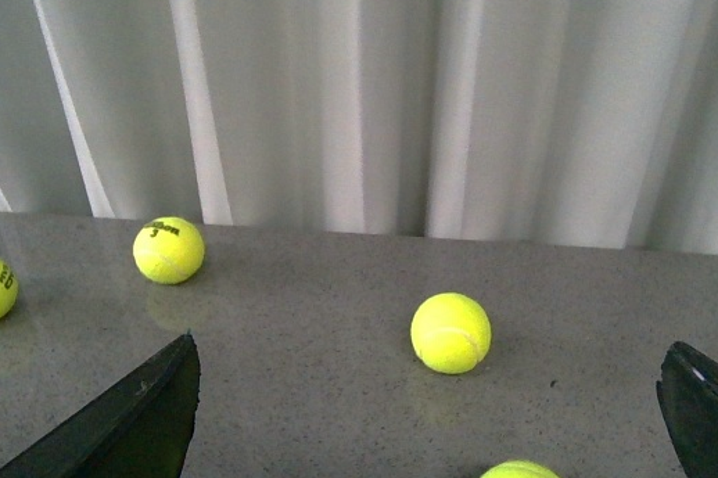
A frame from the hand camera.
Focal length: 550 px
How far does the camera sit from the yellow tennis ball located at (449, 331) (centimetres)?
roughly 44.3 centimeters
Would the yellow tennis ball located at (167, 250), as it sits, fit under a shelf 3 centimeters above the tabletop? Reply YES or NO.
NO
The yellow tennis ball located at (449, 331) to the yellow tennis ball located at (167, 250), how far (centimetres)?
roughly 29.7 centimeters
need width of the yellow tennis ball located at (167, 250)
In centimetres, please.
roughly 6.9 centimeters
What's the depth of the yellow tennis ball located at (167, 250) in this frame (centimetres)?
roughly 55.4 centimeters
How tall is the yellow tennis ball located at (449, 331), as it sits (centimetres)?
roughly 6.5 centimeters
